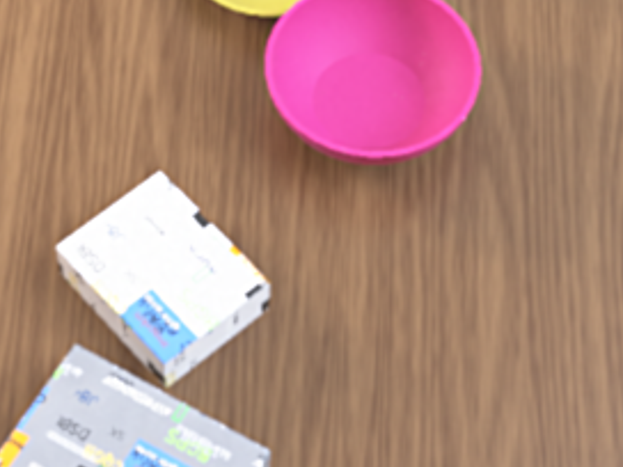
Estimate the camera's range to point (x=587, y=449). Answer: 97.3 cm
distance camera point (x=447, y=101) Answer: 105.8 cm
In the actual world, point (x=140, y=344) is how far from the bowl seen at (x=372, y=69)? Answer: 22.6 cm
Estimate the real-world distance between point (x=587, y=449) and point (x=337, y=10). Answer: 29.2 cm
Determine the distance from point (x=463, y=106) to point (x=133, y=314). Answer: 22.2 cm
